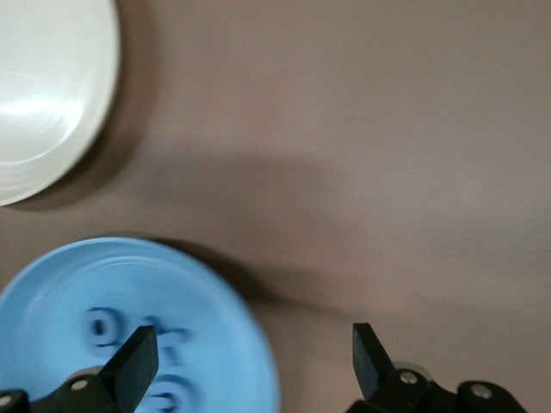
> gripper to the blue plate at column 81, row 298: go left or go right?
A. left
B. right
A. left
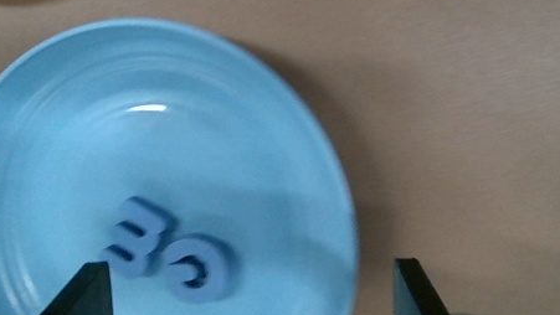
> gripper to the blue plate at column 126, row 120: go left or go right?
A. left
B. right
A. left
